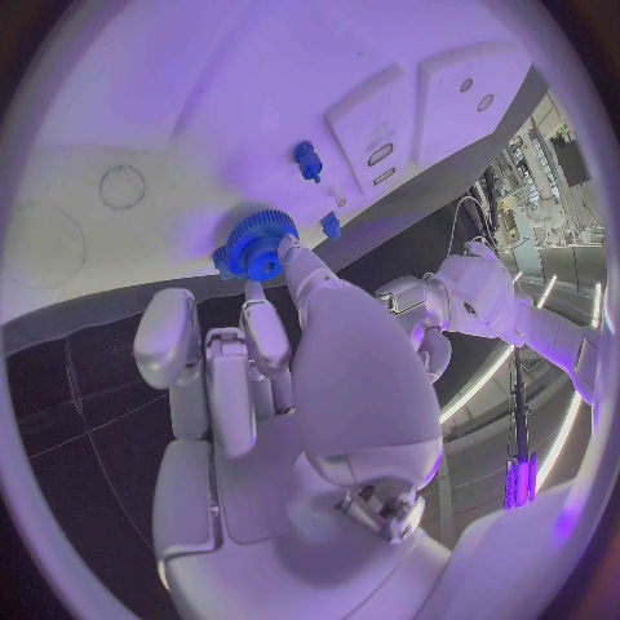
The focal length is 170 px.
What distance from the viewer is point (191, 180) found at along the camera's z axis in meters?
0.073

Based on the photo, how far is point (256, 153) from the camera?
81 mm

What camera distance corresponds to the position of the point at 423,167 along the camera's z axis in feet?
0.530

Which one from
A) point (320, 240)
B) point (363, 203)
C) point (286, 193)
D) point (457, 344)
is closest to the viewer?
point (286, 193)

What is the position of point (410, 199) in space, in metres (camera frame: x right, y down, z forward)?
(0.196, -0.162, 0.263)

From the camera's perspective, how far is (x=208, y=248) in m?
0.139

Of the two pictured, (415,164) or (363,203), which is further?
(363,203)

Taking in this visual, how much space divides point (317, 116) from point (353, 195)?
0.115 meters

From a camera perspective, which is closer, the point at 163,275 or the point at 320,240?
the point at 163,275

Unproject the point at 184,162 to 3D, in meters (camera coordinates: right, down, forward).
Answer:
(-0.058, -0.057, 0.061)

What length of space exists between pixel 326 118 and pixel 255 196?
0.065 meters

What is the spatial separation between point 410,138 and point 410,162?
0.154ft

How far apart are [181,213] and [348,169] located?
0.132m

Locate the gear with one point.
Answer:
(257, 244)

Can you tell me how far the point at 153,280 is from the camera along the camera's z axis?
125 millimetres

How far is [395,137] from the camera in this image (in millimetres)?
98

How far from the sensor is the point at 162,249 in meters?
0.102

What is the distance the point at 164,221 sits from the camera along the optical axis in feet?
0.272
